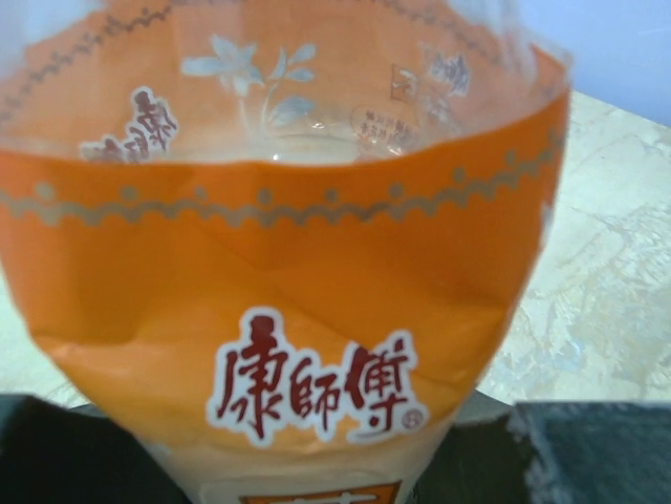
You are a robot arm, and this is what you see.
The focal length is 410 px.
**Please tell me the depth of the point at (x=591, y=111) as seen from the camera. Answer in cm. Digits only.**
53.8

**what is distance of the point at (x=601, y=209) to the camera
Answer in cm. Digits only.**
42.5

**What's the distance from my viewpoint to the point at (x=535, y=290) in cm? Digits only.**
36.2

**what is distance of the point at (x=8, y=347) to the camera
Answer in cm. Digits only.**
33.2

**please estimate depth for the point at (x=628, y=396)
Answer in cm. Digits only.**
30.2

